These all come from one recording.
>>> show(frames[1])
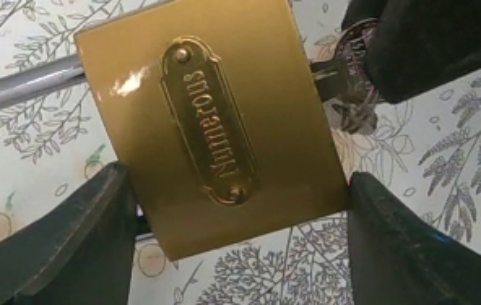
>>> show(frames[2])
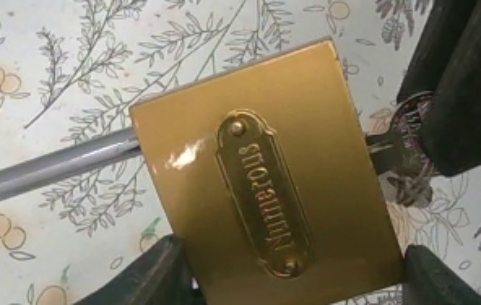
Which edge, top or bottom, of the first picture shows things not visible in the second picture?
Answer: Bottom
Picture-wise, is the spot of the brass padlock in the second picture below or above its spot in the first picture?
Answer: Below
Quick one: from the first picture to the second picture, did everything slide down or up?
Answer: Down
